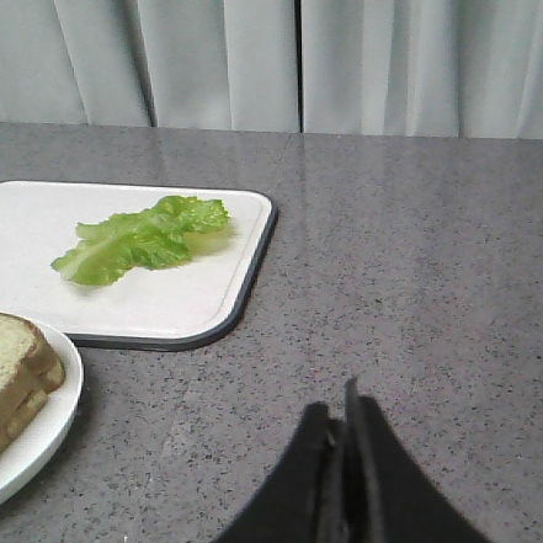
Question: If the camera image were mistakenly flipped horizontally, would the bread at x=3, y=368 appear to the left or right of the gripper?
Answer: right

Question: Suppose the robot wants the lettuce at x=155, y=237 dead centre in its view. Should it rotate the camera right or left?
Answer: left

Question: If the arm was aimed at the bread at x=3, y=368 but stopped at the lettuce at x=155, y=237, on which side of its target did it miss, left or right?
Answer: right

